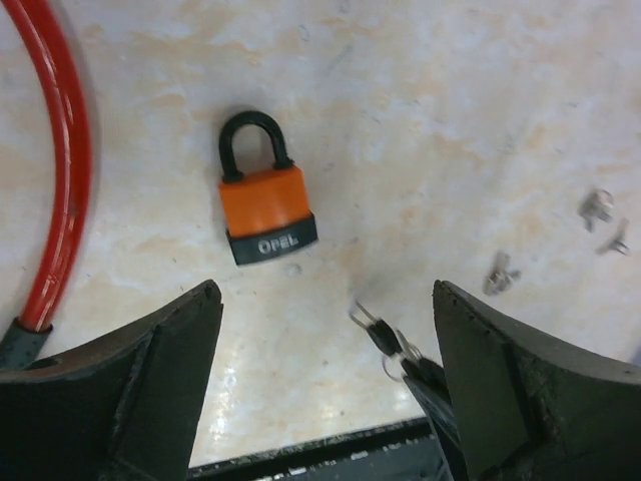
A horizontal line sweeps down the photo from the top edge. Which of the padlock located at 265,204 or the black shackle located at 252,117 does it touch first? the black shackle
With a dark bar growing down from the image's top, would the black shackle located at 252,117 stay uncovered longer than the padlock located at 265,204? no
